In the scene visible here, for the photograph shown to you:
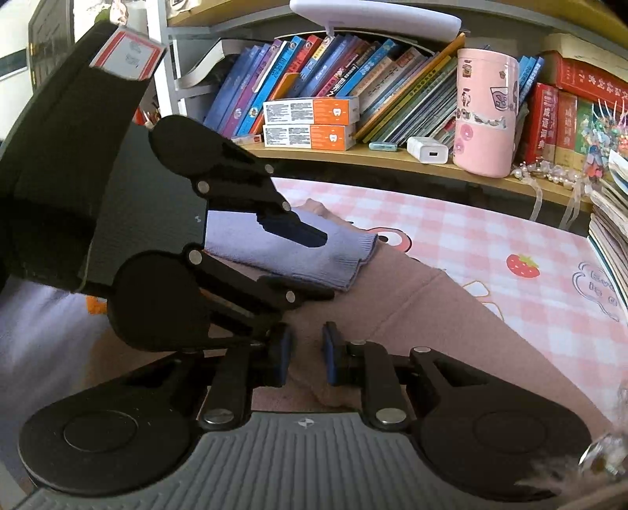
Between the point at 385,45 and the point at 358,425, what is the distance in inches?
17.63

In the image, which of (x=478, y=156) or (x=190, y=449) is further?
(x=478, y=156)

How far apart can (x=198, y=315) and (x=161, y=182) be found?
0.06 metres

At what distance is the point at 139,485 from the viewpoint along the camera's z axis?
0.111ft

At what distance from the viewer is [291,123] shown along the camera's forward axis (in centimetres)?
41.3

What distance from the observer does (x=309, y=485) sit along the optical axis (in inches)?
1.56

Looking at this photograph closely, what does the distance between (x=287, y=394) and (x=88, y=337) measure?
0.16 meters

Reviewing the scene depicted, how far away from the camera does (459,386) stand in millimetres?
68

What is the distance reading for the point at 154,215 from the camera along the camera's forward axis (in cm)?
11.4

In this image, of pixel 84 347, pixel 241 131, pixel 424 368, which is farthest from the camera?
pixel 241 131

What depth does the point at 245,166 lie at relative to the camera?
0.545 feet

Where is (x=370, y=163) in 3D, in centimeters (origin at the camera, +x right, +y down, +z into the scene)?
(9.2, -13.6, 38.3)

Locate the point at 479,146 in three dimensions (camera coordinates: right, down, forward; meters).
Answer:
(0.210, -0.136, 0.285)

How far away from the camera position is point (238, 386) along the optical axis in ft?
0.22

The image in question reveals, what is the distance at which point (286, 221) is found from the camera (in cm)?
18.1

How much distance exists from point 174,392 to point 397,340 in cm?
11.6

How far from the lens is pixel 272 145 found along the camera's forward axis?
448mm

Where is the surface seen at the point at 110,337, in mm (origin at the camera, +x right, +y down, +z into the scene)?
(-138, 55, 172)

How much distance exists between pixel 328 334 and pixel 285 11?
1.794ft

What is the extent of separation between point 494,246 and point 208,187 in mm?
261

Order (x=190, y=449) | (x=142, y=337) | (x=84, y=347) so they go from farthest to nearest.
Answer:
(x=84, y=347), (x=142, y=337), (x=190, y=449)

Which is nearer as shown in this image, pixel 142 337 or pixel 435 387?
pixel 435 387

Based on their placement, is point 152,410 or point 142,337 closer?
point 152,410
